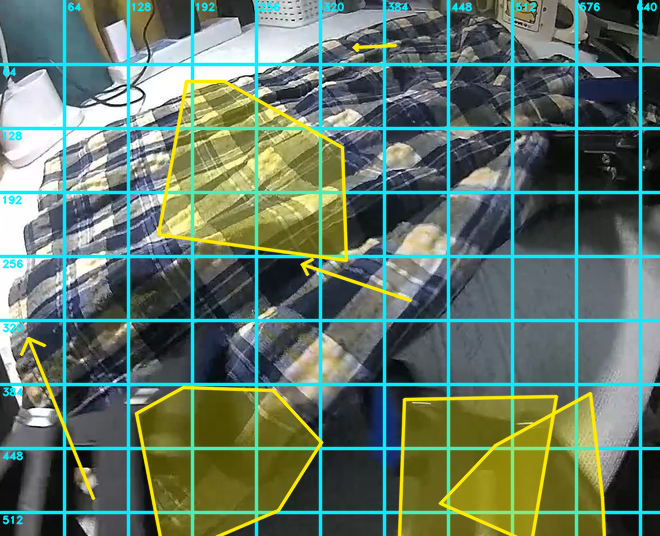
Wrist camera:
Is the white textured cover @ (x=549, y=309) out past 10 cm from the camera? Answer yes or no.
yes

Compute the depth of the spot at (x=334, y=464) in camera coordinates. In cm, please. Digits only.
11.4

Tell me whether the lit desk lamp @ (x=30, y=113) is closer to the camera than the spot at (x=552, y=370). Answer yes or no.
no

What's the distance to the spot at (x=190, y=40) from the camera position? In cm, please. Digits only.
35.7

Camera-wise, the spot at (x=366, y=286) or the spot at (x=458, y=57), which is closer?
spot at (x=366, y=286)

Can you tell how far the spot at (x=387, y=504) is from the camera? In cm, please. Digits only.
10.4

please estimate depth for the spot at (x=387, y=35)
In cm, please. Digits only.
29.8

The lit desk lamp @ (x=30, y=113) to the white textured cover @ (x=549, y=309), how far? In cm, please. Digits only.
47.9

